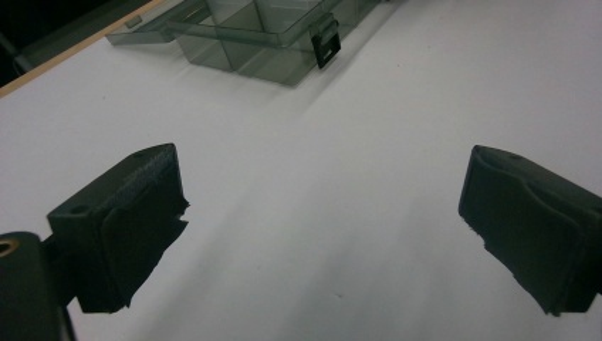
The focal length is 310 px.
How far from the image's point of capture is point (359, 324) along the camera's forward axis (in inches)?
4.59

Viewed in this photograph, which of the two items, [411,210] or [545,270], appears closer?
[545,270]

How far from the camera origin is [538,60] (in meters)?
0.197

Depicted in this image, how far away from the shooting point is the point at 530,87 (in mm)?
182

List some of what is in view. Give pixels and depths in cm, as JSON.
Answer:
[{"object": "box", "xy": [247, 33], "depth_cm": 20.8}]

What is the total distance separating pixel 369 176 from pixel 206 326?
103 millimetres

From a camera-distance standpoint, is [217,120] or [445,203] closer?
[445,203]

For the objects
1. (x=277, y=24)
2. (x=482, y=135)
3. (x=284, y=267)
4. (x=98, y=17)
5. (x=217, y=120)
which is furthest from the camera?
(x=98, y=17)

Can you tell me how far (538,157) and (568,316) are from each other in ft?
0.248

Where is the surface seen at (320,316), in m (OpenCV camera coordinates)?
(0.008, 0.057, 0.121)

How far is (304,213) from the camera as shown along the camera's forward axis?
0.155 metres

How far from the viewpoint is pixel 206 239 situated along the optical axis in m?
0.156

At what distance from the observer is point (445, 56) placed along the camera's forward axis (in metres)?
0.219

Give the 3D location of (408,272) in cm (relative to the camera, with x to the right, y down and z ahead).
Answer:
(4.4, 4.2, 12.6)

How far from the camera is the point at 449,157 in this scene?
16.1 centimetres

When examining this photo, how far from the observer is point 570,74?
7.20 inches

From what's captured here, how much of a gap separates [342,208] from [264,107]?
105 millimetres

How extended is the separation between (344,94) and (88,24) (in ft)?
5.637
